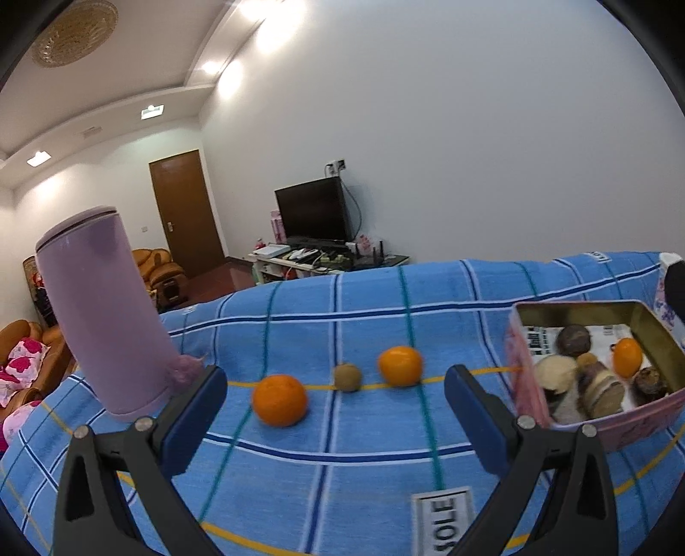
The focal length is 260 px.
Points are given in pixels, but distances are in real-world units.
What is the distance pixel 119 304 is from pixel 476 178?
1367 mm

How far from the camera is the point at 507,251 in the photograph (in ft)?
3.546

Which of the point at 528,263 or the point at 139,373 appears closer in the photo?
the point at 139,373

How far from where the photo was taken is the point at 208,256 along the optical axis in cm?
404.2

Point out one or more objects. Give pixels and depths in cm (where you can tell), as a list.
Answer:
- tin [603, 430]
- little brown fruit [347, 377]: 22.4 cm

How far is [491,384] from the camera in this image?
0.628 ft

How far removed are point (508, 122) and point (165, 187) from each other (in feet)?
14.485

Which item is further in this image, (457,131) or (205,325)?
(457,131)

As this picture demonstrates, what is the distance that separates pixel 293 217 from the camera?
6.730ft

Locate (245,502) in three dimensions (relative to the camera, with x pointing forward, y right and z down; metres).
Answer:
(0.130, -0.062, 0.146)

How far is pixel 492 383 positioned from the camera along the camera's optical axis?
0.191 meters

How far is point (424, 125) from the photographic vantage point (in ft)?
3.646

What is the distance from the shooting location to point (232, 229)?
3.633 metres

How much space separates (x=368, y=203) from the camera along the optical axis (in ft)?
5.355

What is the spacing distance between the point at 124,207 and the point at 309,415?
14.646 ft

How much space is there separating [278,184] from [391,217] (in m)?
1.305

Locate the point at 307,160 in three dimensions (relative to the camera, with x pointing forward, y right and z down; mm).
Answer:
(1880, -217, -1050)

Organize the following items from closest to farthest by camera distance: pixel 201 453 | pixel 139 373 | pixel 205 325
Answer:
pixel 201 453 → pixel 139 373 → pixel 205 325
